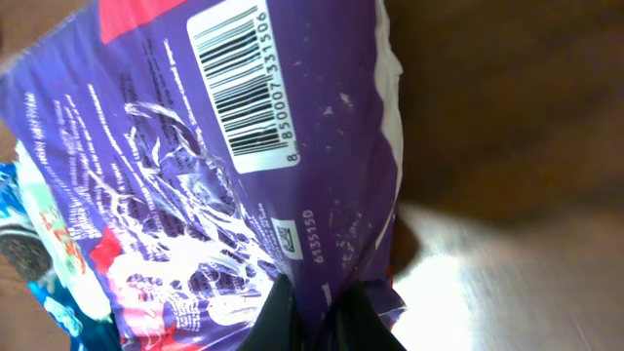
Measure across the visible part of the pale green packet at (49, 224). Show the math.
Actual size: about 11.3 cm
Endpoints: (16, 161), (100, 320)
Size in pixels = sqrt((100 - 16)^2 + (320 - 161)^2) = 180 px
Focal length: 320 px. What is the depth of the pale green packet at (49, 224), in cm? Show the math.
Depth = focal length * actual size / size in pixels = 320 * 11.3 / 180 = 20.1 cm
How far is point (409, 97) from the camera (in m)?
0.108
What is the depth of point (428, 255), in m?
0.116
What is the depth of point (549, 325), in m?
0.103
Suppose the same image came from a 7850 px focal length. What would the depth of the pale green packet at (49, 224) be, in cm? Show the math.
Depth = focal length * actual size / size in pixels = 7850 * 11.3 / 180 = 492.8 cm
